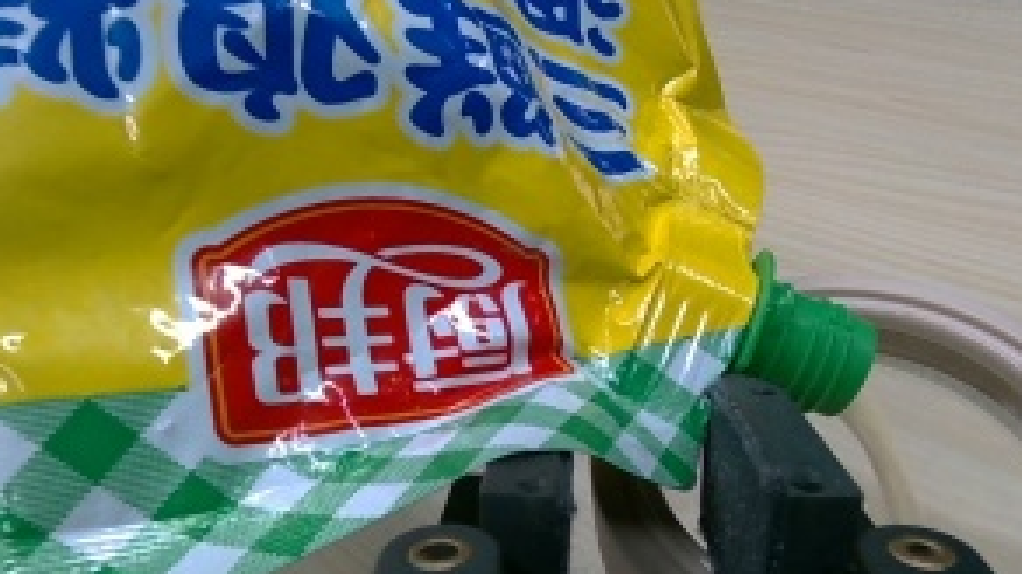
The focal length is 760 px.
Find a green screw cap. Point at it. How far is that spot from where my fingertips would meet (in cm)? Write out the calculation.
Where the fingertips would meet: pixel (632, 442), depth ~ 11.2 cm
Green screw cap: pixel (806, 344), depth ~ 10.0 cm
Forward = object depth - fingertip depth = 10.0 - 11.2 = -1.2 cm
Right of the fingertips ~ 2.2 cm
Down from the fingertips ~ -1.4 cm
Straight-line distance = sqrt(forward**2 + right**2 + down**2) = sqrt((-1.2)**2 + 2.2**2 + (-1.4)**2) = 2.9 cm
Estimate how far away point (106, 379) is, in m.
0.082
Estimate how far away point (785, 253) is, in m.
0.310
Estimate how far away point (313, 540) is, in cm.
7.4
